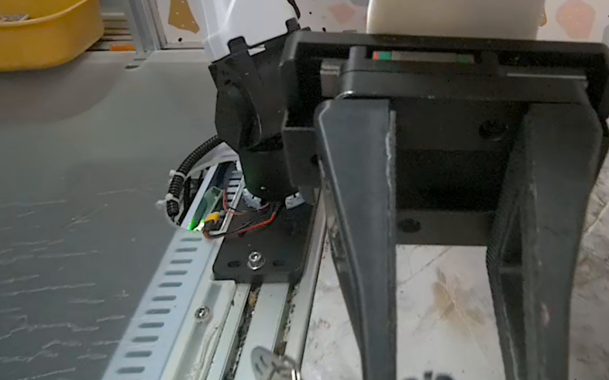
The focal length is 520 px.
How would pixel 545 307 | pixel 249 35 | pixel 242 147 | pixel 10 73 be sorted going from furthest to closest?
pixel 10 73, pixel 242 147, pixel 249 35, pixel 545 307

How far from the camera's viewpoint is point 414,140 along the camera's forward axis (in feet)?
0.497

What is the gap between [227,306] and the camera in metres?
0.429

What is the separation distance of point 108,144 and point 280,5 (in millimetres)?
295

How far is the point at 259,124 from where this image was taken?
0.429 metres

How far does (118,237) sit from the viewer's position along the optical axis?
1.655 feet

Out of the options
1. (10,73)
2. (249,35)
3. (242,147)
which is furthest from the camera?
(10,73)

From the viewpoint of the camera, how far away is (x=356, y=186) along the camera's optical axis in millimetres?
130

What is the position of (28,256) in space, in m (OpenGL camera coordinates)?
(-0.217, -0.045, -0.504)

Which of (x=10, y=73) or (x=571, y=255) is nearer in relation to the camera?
(x=571, y=255)

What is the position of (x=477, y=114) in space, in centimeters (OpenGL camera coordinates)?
(4.8, 1.9, -13.9)

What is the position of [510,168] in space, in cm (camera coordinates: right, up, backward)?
(6.3, 0.6, -15.2)

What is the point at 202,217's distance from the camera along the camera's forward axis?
508 mm

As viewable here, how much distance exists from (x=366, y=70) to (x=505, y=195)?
5.8cm

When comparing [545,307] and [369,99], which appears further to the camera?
[369,99]

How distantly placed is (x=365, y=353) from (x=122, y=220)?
1.435 ft

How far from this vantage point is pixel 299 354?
389 millimetres

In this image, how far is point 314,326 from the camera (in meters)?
0.402

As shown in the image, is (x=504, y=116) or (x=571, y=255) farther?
(x=504, y=116)

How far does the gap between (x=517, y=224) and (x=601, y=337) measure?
262 millimetres

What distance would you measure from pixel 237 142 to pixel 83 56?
0.443 metres

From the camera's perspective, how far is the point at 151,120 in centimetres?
64.4

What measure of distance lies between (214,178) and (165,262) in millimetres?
94
